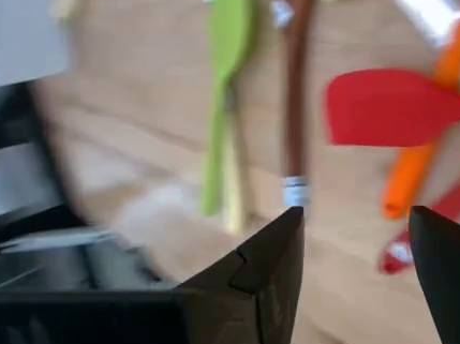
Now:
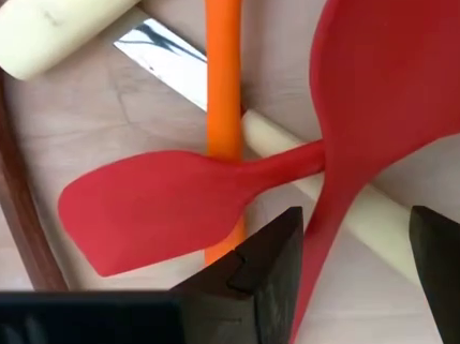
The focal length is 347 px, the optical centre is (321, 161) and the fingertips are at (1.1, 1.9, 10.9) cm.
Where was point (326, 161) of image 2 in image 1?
out of view
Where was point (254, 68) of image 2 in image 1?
out of view
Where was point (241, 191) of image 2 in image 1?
[447, 114]
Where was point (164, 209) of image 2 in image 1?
[389, 110]
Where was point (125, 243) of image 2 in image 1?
[353, 127]
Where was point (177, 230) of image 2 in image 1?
[388, 129]
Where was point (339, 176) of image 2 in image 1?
out of view
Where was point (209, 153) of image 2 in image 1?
[432, 80]
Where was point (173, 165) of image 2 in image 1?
[402, 82]
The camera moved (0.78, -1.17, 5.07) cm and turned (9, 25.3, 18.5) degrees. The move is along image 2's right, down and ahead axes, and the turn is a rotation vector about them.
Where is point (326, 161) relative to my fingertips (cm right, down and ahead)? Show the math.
In image 1: out of view, so can't triangulate
Estimated depth ≈ 11.0 cm
Right of the camera = (x - centre x) * depth / focal length = (326 - 321) * 11.0 / 347 = 0.2 cm
Down from the camera = (y - centre y) * depth / focal length = (161 - 161) * 11.0 / 347 = 0.0 cm
From the fingertips = (right, down, depth) - fingertips = (0.2, 0.0, 11.0) - (1.1, 1.9, 10.9) = (-0.9, -1.9, 0.1) cm
Between the fingers? maybe
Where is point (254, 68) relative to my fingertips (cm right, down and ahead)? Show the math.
In image 1: out of view, so can't triangulate
Estimated depth ≈ 12.0 cm
Right of the camera = (x - centre x) * depth / focal length = (254 - 321) * 12.0 / 347 = -2.3 cm
Down from the camera = (y - centre y) * depth / focal length = (68 - 161) * 12.0 / 347 = -3.2 cm
From the fingertips = (right, down, depth) - fingertips = (-2.3, -3.2, 12.0) - (1.1, 1.9, 10.9) = (-3.4, -5.1, 1.1) cm
Between the fingers? no
